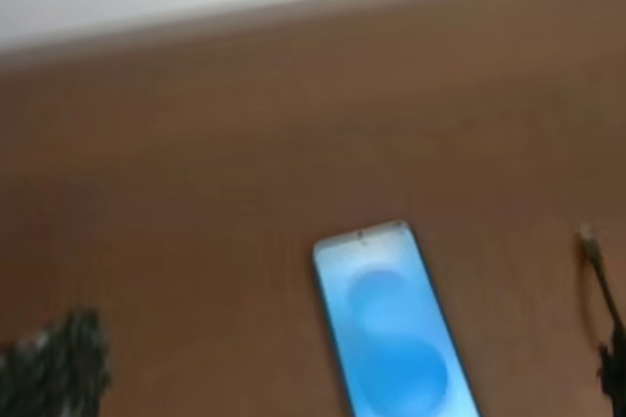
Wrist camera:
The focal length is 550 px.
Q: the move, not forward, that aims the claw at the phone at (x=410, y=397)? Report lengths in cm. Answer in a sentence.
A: Adjust 2.9 cm to the right and 21.0 cm down.
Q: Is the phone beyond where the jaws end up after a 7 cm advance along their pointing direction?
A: Yes.
